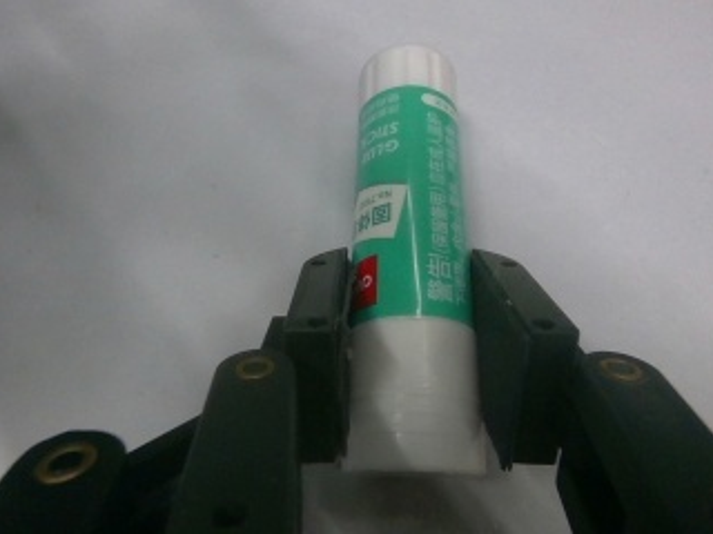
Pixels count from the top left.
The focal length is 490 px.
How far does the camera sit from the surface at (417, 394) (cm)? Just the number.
7.3
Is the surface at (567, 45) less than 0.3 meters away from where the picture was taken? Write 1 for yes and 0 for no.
1
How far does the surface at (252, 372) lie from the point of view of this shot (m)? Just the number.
0.064
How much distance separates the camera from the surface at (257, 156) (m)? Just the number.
0.134
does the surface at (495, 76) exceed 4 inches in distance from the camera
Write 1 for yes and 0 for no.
1
